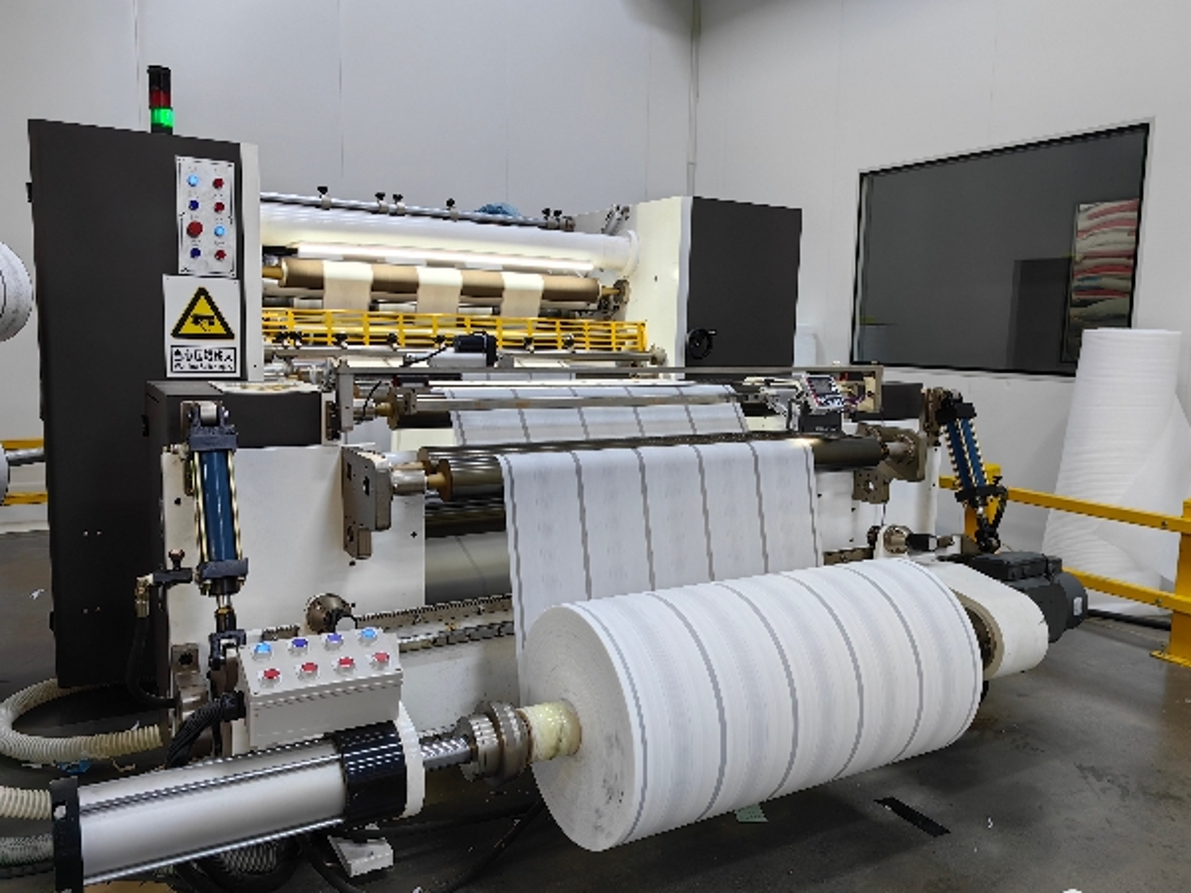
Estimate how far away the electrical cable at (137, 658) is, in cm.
210.1
